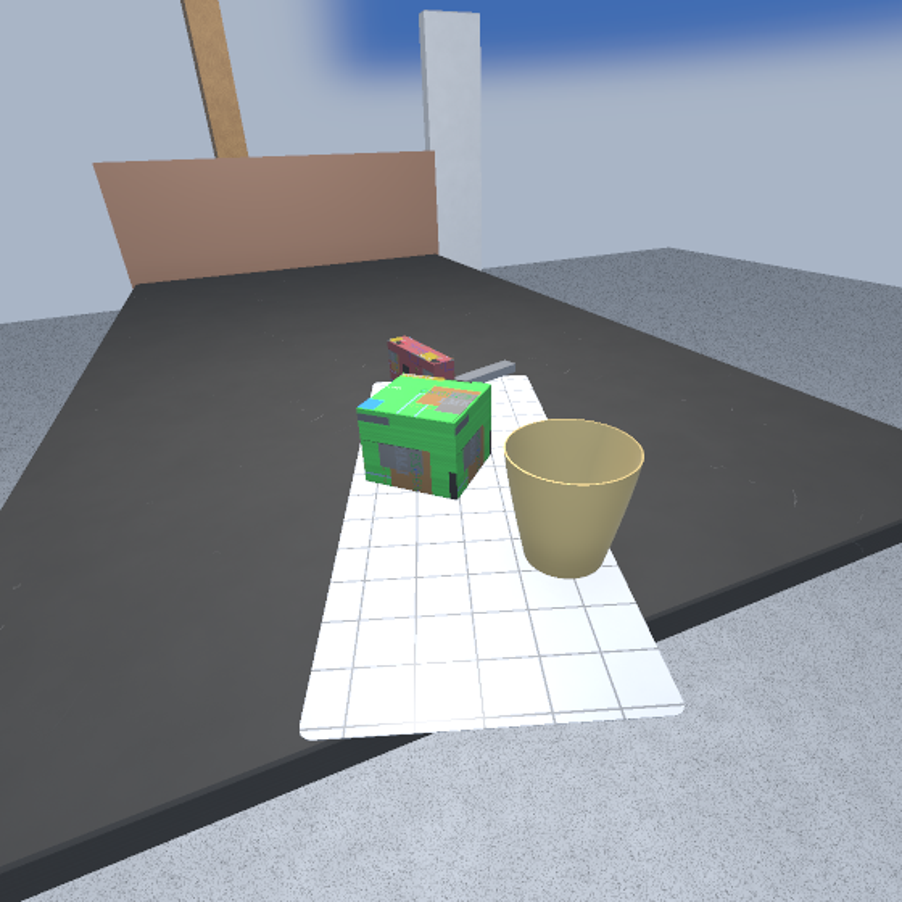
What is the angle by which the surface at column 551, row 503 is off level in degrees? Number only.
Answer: 81
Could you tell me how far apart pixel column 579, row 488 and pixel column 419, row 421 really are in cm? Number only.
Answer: 17
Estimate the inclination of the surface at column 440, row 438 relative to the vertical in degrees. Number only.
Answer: 0
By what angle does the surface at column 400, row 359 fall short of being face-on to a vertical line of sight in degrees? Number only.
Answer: 90
